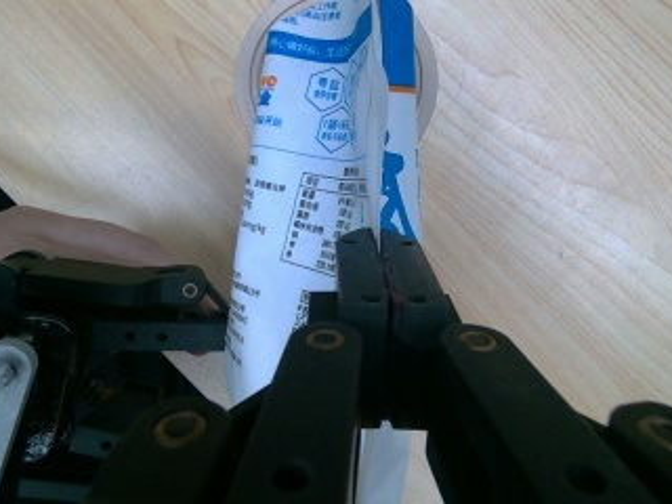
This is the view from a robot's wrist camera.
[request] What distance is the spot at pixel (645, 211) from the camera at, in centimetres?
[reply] About 26.8 centimetres
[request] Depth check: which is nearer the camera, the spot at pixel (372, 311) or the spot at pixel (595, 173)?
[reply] The spot at pixel (372, 311)
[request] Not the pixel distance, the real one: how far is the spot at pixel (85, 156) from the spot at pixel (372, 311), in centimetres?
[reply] About 26.0 centimetres
